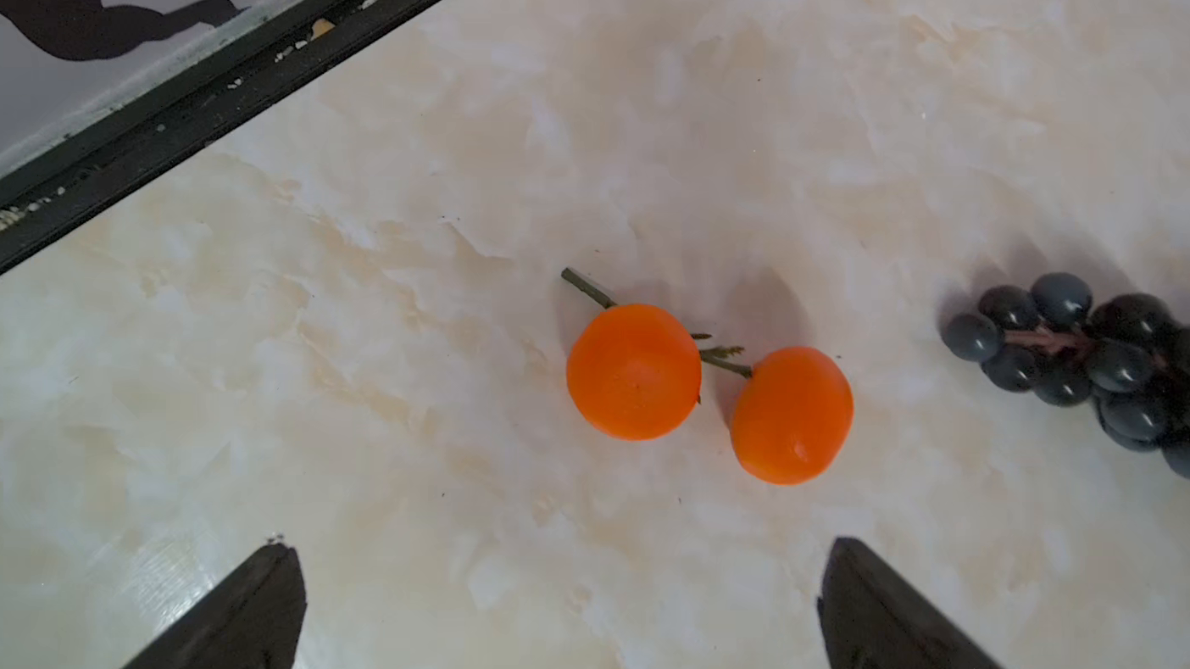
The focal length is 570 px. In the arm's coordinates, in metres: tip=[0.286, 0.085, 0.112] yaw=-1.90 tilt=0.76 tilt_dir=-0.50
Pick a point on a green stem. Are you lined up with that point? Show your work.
Green stem: pixel (576, 280)
Spot straight below the gripper: (506, 504)
Gap right in the picture ≈ 0.024 m
Gap up in the picture ≈ 0.070 m
Picture right, in the arm's axes = (cos(yaw), sin(yaw)) = (cos(-1.90), sin(-1.90)) = (-0.323, -0.946)
Picture up, in the arm's axes = (-sin(yaw), cos(yaw)) = (0.946, -0.323)
Move = gap right × picture right + gap up × picture up = 0.024 × (-0.323, -0.946) + 0.070 × (0.946, -0.323) = (0.058, -0.045) m
New position = tip + move = (0.286, 0.085) + (0.058, -0.045) = (0.344, 0.040) m
Distance to move = √(0.058² + (-0.045)²) = 0.073 m
Lined up (within 0.02 m)? 0.073 ≥ 0.02, so no
